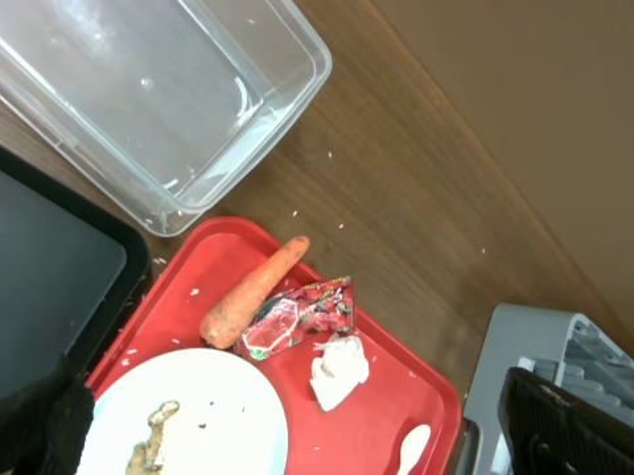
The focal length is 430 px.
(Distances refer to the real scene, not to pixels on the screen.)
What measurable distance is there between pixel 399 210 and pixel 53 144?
0.368m

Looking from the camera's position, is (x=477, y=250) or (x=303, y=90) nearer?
(x=303, y=90)

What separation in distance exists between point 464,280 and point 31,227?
496 millimetres

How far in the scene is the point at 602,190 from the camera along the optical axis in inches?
23.36

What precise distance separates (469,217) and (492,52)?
0.685ft

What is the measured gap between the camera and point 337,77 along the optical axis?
0.487 meters

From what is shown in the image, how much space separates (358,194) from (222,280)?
19.0cm

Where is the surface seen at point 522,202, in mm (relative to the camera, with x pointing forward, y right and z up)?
(669, 313, 54)

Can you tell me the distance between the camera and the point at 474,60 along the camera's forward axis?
1.727 feet

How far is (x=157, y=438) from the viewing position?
1.118 feet

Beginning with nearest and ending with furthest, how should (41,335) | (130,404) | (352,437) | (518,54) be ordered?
(41,335) < (130,404) < (352,437) < (518,54)

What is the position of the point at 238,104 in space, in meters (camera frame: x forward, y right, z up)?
(0.411, -0.076, 0.128)

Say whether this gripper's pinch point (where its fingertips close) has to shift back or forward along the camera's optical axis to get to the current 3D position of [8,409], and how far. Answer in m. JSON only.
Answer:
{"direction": "back", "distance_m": 0.026}

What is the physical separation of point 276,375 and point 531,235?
47.4 cm

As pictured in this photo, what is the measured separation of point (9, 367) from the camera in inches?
11.52

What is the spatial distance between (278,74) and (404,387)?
0.372 metres

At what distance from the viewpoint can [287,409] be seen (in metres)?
0.417

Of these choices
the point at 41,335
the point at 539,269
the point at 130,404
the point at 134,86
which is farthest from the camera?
the point at 539,269

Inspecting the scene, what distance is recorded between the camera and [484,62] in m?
0.522

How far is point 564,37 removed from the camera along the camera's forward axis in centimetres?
45.5

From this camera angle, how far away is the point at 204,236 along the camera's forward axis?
0.380 metres

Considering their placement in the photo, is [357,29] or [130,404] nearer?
[130,404]

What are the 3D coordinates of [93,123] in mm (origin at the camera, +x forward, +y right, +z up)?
(338, -182, 93)

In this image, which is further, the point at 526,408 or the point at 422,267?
the point at 422,267

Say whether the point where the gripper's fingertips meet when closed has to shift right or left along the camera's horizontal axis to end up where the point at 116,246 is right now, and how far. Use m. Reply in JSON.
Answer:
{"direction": "left", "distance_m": 0.157}

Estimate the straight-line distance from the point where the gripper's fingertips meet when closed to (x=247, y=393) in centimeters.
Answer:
31.4

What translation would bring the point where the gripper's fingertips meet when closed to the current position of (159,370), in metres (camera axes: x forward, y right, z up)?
(0.246, -0.123, -0.074)
